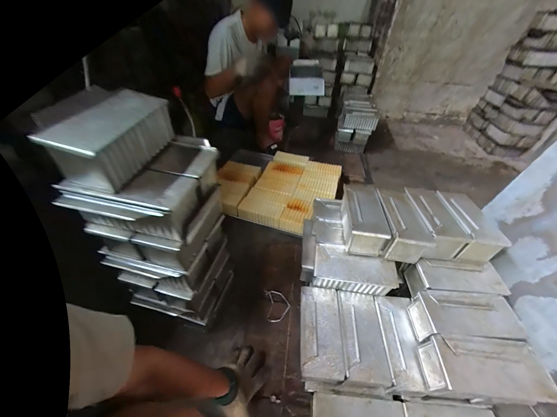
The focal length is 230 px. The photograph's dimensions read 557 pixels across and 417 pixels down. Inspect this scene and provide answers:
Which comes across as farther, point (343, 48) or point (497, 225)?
point (343, 48)

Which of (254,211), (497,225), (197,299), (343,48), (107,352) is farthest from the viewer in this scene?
(343,48)

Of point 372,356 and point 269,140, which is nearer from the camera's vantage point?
point 372,356

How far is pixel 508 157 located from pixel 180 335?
230.3cm

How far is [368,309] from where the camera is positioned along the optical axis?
0.615m

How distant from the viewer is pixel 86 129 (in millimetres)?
353

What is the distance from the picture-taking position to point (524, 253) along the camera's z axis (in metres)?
0.644

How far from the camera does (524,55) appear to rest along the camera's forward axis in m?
1.527

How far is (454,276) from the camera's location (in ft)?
1.935

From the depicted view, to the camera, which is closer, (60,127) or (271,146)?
(60,127)

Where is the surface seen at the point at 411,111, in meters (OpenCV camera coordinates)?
(1.149, -0.840, 2.037)

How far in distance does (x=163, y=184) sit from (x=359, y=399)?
0.627m

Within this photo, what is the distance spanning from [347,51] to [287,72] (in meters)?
1.014

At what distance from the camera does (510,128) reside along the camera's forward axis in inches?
62.43

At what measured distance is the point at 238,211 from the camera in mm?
1031

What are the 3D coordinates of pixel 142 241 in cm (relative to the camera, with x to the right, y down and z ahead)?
(-24.8, 6.0, 42.8)

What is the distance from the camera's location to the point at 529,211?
63.9 cm

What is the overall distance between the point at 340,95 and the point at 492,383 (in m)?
2.020

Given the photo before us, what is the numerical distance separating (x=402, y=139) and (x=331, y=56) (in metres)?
0.989

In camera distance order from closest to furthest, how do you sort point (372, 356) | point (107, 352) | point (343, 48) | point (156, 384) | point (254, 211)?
point (107, 352) → point (156, 384) → point (372, 356) → point (254, 211) → point (343, 48)

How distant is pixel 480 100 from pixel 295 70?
5.216 ft

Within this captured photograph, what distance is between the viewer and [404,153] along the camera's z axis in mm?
1642

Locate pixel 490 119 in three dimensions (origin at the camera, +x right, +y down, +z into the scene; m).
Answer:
(1.569, -0.656, 1.736)
